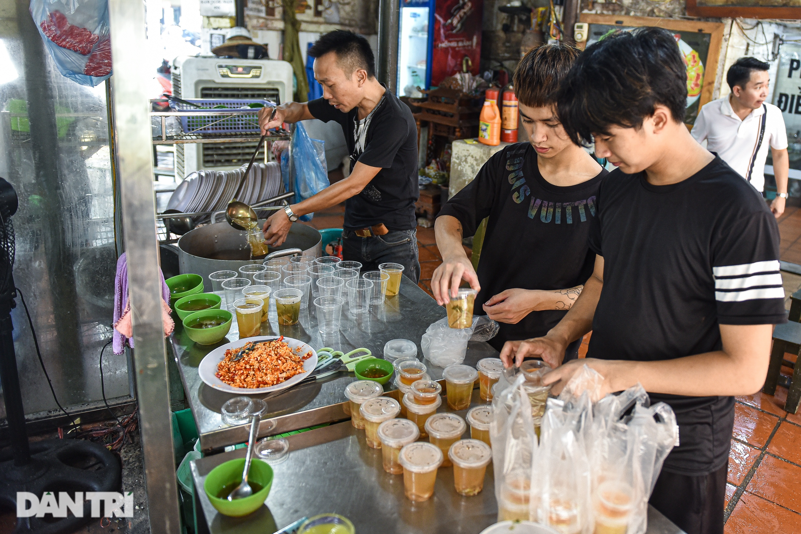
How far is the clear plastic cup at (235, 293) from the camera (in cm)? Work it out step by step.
Edges: (233, 277), (233, 312)
Actual size ~ 14.2 cm
Size in the image = 312 - 277 = 35 px
Focal length ~ 570 px
Distance = focal length * actual size / size in the image = 570 * 14.2 / 35 = 231.3 cm
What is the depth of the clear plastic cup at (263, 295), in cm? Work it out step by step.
Edges: (245, 287), (267, 319)
Actual size ~ 15.2 cm
Size in the image = sqrt((267 - 245)**2 + (319 - 287)**2) = 39 px
Distance = focal length * actual size / size in the image = 570 * 15.2 / 39 = 222.2 cm
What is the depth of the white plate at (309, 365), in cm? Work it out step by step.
Edges: (199, 364), (316, 364)
Actual size ~ 37.9 cm
Size in the image = 316 - 199 = 117 px
Distance = focal length * actual size / size in the image = 570 * 37.9 / 117 = 184.6 cm
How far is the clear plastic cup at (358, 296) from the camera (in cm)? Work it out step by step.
Edges: (359, 278), (359, 314)
Actual size ~ 14.4 cm
Size in the image = 314 - 278 = 36 px
Distance = focal length * actual size / size in the image = 570 * 14.4 / 36 = 228.0 cm
